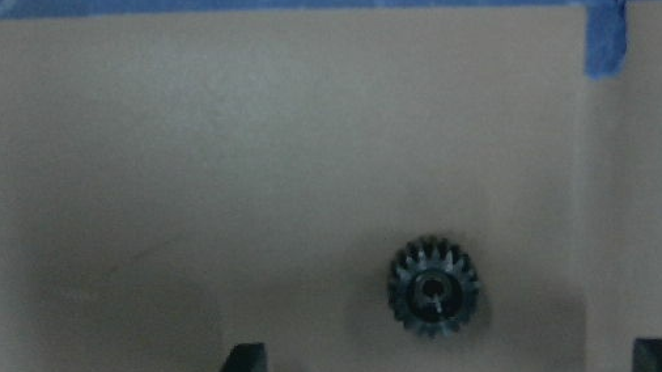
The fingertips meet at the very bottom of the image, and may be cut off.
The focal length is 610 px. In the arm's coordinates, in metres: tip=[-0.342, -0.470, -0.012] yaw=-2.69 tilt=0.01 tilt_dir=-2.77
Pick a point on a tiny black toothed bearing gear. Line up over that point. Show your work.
Tiny black toothed bearing gear: at (435, 284)
Where the gripper would land: (445, 355)
Offset right in the picture ≈ -0.003 m
Offset up in the picture ≈ 0.023 m
Picture right, in the arm's axes = (cos(yaw), sin(yaw)) = (cos(-2.69), sin(-2.69)) = (-0.900, -0.436)
Picture up, in the arm's axes = (-sin(yaw), cos(yaw)) = (0.436, -0.900)
Move = offset right * picture right + offset up * picture up = -0.003 * (-0.900, -0.436) + 0.023 * (0.436, -0.900) = (0.013, -0.019) m
Target = tip + move = (-0.342, -0.470) + (0.013, -0.019) = (-0.329, -0.489) m
Length of the move = sqrt(0.013^2 + (-0.019)^2) = 0.023 m
Already lined up (within 0.02 m)? 0.023 >= 0.02, so no
